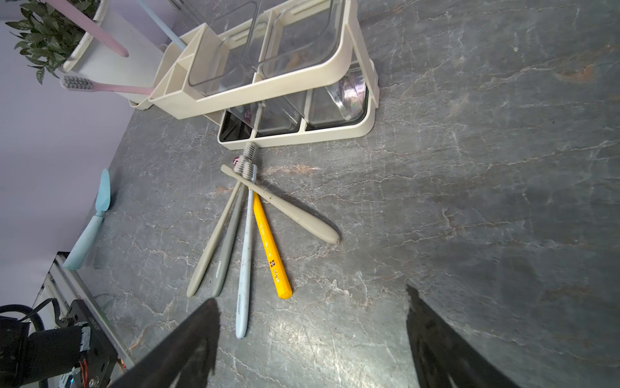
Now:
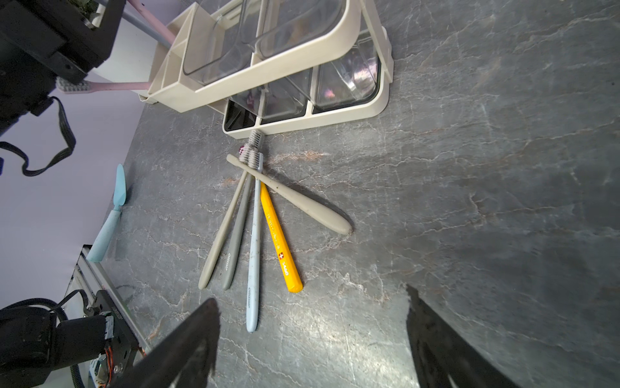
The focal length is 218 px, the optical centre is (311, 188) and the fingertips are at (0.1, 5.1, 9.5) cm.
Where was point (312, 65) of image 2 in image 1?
[308, 88]
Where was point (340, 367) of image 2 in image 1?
[326, 369]
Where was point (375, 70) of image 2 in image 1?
[363, 95]
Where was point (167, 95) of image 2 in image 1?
[168, 101]
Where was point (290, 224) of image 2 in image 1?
[281, 233]
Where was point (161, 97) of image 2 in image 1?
[162, 102]
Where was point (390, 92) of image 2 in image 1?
[376, 116]
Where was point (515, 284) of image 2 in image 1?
[479, 288]
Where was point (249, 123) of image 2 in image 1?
[243, 136]
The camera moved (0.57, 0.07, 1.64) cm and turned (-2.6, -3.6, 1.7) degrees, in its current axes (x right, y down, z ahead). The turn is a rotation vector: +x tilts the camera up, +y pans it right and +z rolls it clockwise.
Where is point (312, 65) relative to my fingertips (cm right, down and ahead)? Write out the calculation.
In image 1: (308, 88)
Lens distortion: small, but non-square pixels can throw off triangulation
Depth ≈ 15.6 cm
Right of the camera ≈ 0.0 cm
Down from the camera ≈ -8.2 cm
Offset = (right, down, depth) - fingertips = (0.0, -8.2, 15.6) - (0.1, 5.1, 9.5) = (-0.1, -13.3, 6.1) cm
Is that point where the fingertips would close? no
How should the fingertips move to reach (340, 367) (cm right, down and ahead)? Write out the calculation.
In image 1: (326, 369)
Lens distortion: small
Corrected for the turn = (326, 369) rotated by (2.6, 3.6, -1.7) degrees = (344, 353)
Parallax in y = 353 - 367 = -14 px
Pixels from centre = 353 - 188 = 165 px
Depth = (focal length · move down - pixels from centre · move ahead) / parallax = (218 · 0.07 - 165 · 1.64) / (-14) = (15.26 - 270.6) / (-14) = -255.34 / (-14) = 18.2 cm
Right of the camera ≈ 2.4 cm
Down from the camera ≈ 14.0 cm
Offset = (right, down, depth) - fingertips = (2.4, 14.0, 18.2) - (0.1, 5.1, 9.5) = (2.3, 8.9, 8.7) cm
Is that point where the fingertips would close? no
